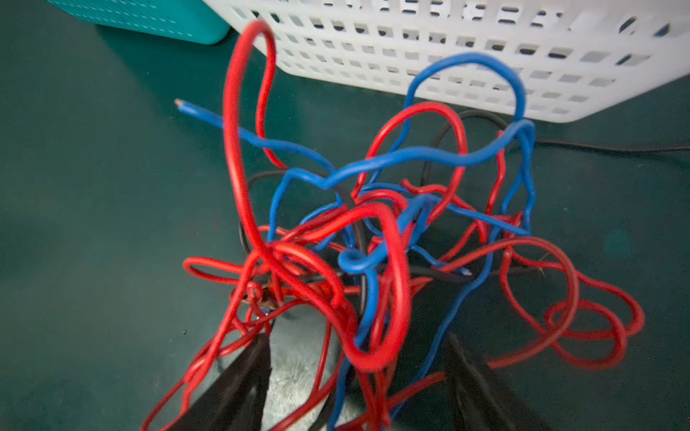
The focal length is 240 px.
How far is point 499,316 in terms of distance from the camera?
0.394 feet

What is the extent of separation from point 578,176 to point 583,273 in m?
0.05

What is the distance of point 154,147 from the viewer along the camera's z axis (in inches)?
7.59

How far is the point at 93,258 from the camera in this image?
17.6cm

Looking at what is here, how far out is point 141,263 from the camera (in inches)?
6.60

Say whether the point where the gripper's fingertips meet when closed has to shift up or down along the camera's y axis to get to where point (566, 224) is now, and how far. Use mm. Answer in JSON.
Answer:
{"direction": "up", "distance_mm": 42}

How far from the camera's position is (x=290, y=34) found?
13.4 cm

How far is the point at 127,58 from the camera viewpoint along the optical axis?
0.750 feet

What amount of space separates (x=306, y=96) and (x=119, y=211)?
16.3 cm

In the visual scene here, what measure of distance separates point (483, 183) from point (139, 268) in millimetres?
230

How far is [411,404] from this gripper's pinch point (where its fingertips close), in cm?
5.3

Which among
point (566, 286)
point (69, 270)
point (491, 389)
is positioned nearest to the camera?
point (491, 389)

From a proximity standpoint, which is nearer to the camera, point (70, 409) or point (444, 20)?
point (444, 20)

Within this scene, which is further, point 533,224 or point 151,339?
point 151,339

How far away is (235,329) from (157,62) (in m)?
0.23

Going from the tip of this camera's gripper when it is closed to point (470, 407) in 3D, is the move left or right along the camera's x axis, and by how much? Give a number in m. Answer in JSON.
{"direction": "right", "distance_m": 0.035}

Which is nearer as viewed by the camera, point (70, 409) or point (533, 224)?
point (533, 224)

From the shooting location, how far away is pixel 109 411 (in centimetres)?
14.5

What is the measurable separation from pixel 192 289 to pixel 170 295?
16 mm

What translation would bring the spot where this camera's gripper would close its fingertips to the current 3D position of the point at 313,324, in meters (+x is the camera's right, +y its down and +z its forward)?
(-0.023, 0.011, 0.041)

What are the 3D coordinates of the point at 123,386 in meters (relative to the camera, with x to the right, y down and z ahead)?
(-0.143, 0.102, 0.148)

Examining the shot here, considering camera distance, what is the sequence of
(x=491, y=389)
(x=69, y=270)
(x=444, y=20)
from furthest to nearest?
(x=69, y=270) > (x=444, y=20) > (x=491, y=389)

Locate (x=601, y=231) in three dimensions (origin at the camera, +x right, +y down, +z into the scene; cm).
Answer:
(12.2, 1.1, 12.1)

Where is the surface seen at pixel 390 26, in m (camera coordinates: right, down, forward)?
(0.015, -0.076, 0.108)

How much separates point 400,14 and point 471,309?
131 millimetres

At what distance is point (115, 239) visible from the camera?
0.581 ft

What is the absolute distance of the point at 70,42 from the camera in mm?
252
